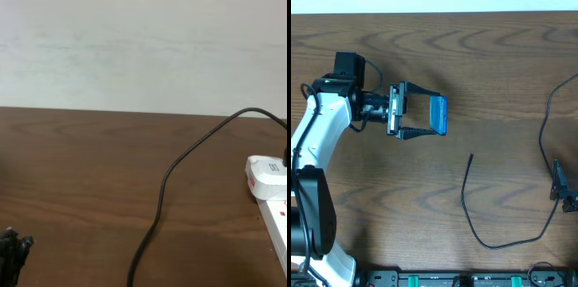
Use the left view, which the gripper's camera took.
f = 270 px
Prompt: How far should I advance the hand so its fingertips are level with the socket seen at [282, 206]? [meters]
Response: 0.192 m.

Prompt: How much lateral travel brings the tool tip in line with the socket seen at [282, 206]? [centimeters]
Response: Right 15.5 cm.

